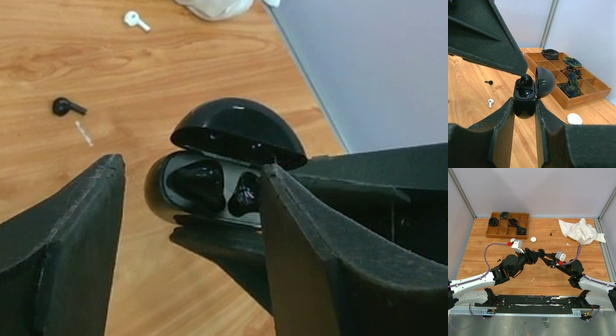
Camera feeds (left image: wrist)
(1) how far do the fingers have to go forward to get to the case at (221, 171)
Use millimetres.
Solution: About 7 mm
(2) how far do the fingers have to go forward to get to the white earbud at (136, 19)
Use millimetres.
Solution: About 340 mm
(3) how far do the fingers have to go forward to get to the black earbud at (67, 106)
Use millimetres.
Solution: About 197 mm
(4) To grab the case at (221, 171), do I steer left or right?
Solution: Right
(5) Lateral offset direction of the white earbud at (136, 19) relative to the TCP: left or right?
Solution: Left
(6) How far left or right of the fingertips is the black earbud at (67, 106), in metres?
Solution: Left: 0.111 m
